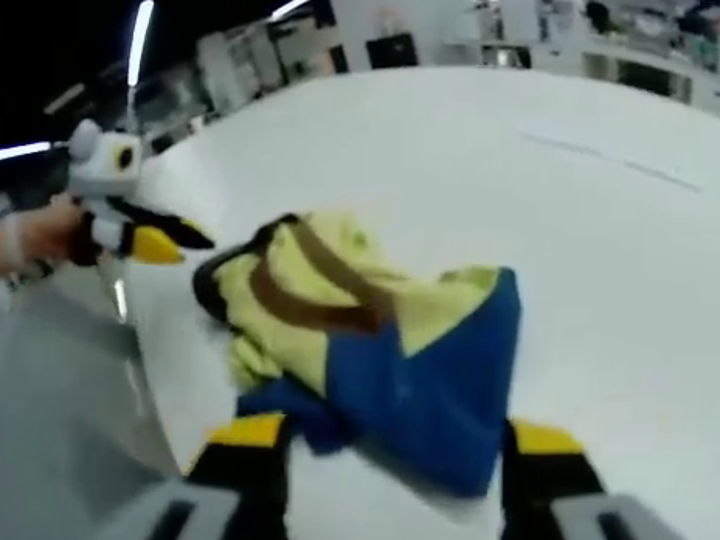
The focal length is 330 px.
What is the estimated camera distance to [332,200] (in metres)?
0.401

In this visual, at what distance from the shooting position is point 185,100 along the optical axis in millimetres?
4580

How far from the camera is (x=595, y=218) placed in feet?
0.844

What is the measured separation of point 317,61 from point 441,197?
19.685ft

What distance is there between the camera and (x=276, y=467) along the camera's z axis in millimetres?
77

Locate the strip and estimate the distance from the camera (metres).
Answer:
(609, 159), 0.330 metres

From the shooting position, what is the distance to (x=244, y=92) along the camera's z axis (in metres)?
5.068

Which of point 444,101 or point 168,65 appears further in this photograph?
point 168,65

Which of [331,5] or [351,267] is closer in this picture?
[351,267]

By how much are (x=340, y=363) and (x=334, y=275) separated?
0.063 metres

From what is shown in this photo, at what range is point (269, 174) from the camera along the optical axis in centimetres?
54.6

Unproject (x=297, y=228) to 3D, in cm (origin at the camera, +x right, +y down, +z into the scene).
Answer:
(-4.9, -3.2, 24.9)

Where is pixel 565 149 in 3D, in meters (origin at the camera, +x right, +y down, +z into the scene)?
(0.287, -0.172, 0.371)

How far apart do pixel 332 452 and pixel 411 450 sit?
0.053 metres

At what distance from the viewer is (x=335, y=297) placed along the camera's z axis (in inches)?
8.15

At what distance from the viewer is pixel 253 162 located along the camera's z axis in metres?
0.633

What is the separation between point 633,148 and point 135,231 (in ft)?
2.090

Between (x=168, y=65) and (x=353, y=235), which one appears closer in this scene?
(x=353, y=235)
